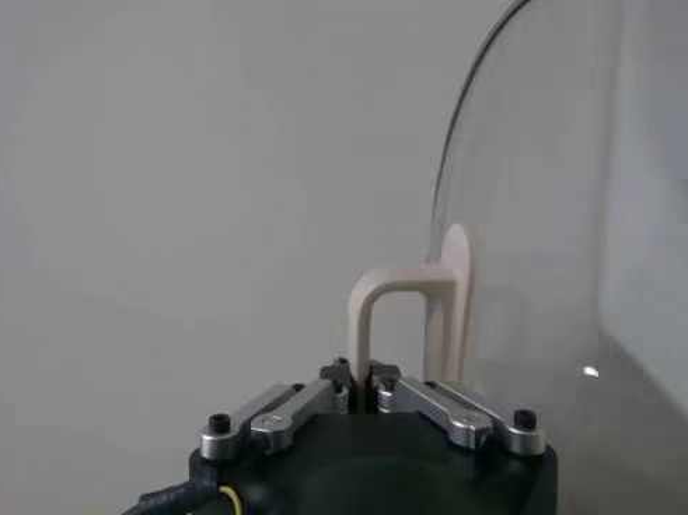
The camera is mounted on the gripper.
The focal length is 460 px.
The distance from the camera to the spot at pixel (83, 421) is 72.1 cm.
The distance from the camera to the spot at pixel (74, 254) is 65.2 cm.
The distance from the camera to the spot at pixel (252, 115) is 58.3 cm.
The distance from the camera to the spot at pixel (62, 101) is 58.9 cm.
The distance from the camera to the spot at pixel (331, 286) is 64.9 cm.
